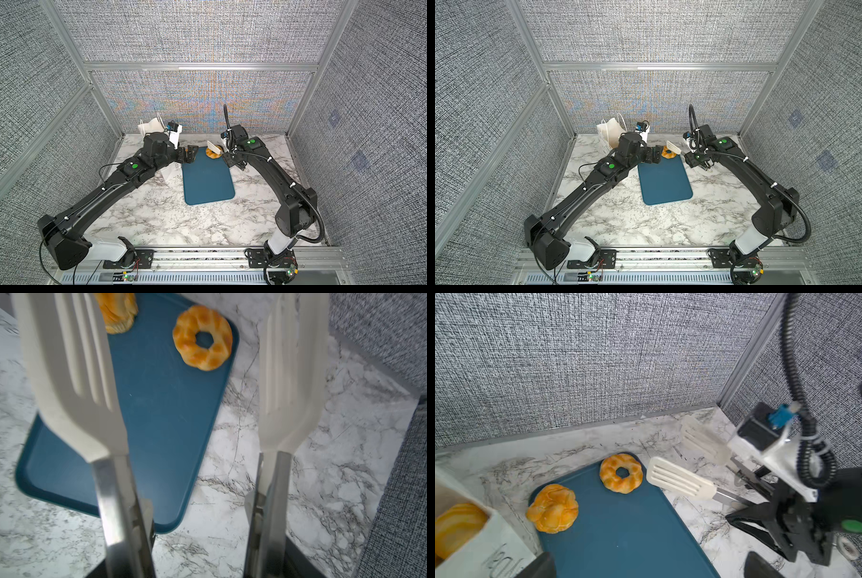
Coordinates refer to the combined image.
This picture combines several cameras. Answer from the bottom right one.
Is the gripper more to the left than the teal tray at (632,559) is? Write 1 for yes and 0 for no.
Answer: 0
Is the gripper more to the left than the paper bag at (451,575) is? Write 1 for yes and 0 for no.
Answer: 0
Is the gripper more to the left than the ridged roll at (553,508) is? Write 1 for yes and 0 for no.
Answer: 0
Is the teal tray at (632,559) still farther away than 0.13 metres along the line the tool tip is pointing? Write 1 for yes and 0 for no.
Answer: 1
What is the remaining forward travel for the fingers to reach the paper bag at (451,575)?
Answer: About 2.2 centimetres, forward only.
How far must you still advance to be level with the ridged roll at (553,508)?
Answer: Still 21.5 centimetres.
